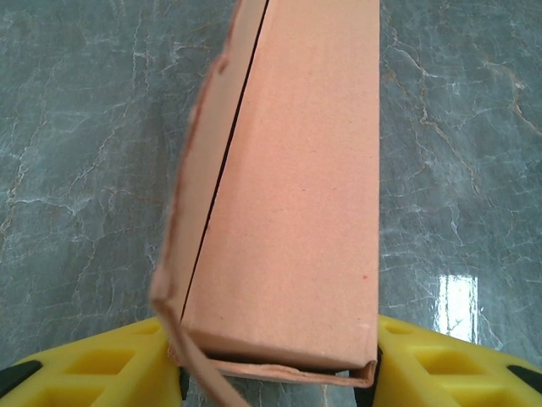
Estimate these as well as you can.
[request] Can you tell if the spot at pixel (318, 21) is closer to the camera than the spot at pixel (374, 268)?
[reply] no
[request] How far apart are the box near (288, 213) and the spot at pixel (278, 42) in real space, point to point? Roughly is fine. Tell me briefly.
[reply] ~5 cm
[request] Find the distance between the spot at pixel (182, 386) and the camera. Roughly is fine. Answer in a sentence.
[reply] The camera is 9 cm from the spot at pixel (182, 386).
